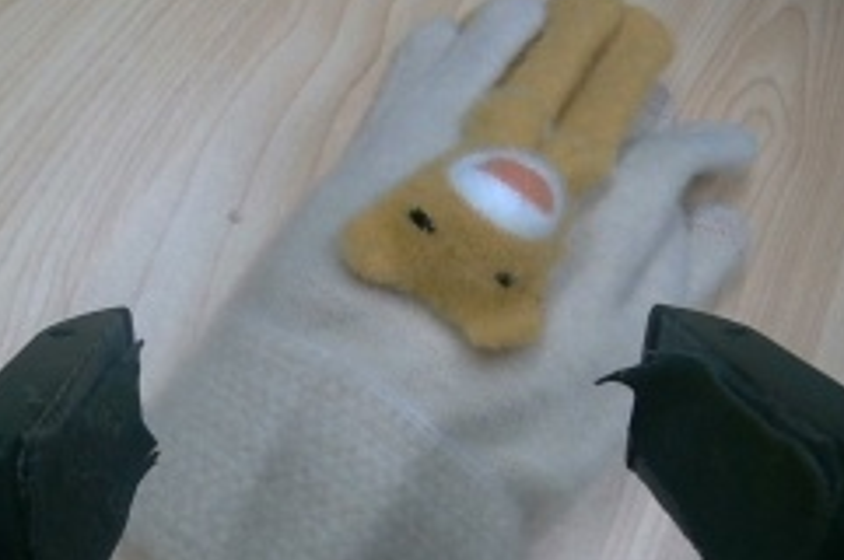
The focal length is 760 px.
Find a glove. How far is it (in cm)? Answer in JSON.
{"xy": [376, 449], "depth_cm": 14.1}
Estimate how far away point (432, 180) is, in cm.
14.2
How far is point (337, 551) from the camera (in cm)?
14.1
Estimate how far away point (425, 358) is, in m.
0.144
